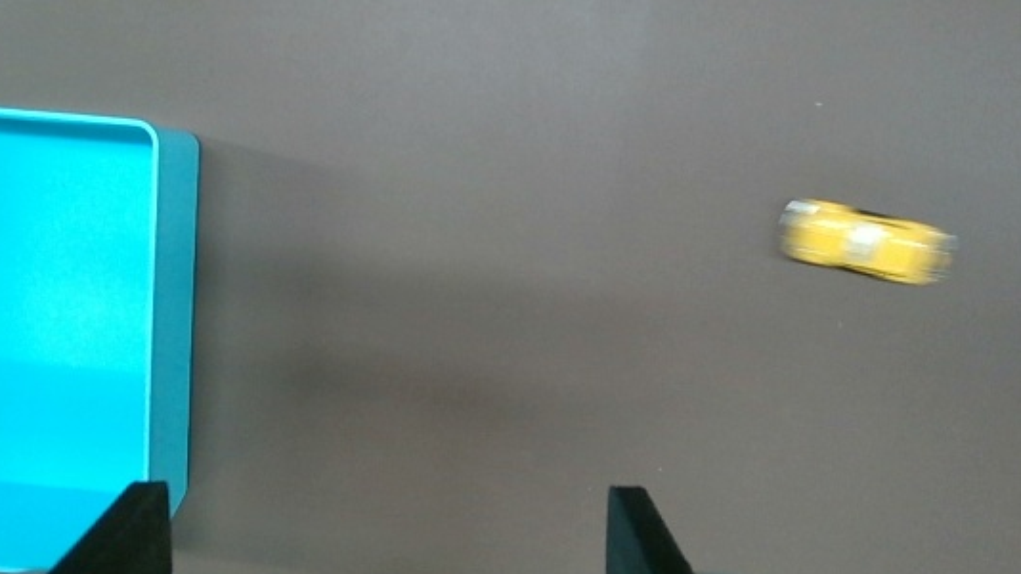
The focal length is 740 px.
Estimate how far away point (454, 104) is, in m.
0.57
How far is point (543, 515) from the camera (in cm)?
60.8
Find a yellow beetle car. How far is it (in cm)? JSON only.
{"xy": [825, 232], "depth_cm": 56.9}
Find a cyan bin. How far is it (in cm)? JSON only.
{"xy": [8, 249], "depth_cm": 58.6}
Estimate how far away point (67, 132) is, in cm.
57.2
